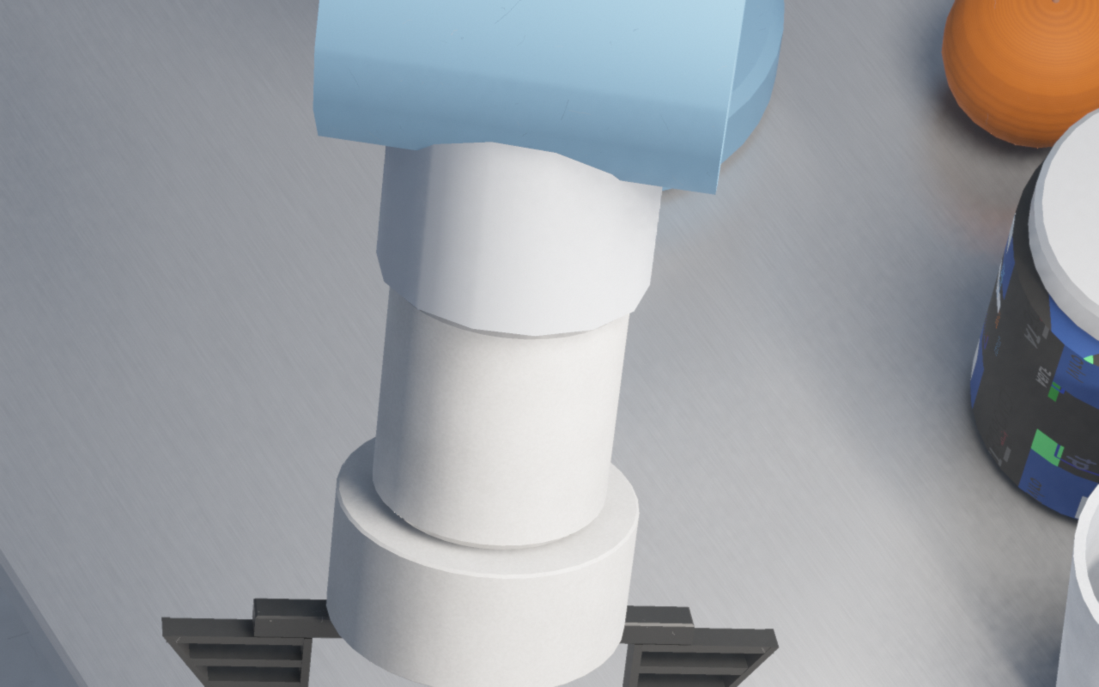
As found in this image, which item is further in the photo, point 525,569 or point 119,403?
point 119,403

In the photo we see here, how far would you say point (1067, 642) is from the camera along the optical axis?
1.052 metres

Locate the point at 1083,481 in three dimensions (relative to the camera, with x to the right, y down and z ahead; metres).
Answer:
(0.154, 0.040, 1.108)

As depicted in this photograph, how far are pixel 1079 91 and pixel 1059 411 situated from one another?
0.391ft

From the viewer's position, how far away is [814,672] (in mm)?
1111

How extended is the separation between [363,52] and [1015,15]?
1.324ft

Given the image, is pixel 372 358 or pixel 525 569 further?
pixel 372 358

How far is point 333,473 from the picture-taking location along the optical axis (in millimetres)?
1135

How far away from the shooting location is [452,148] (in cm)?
81.5

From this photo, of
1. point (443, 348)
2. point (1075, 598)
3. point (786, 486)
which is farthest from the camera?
point (786, 486)

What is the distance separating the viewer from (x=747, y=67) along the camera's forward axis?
45.80 inches

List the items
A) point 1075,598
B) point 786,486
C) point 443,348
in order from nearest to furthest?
point 443,348, point 1075,598, point 786,486

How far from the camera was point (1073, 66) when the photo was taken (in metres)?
1.149

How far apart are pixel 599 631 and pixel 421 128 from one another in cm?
13.8

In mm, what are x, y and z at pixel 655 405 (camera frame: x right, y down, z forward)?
(32, 19, 1149)

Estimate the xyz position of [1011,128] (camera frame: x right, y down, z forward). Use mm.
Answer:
(140, -65, 1165)

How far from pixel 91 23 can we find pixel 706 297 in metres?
0.214

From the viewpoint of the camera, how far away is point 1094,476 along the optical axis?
3.618ft

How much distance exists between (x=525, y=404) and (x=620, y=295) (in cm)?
3.2

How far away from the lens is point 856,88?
3.944ft

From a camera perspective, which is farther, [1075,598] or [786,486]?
[786,486]

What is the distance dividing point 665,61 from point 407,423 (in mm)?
117

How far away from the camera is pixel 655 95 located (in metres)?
0.789
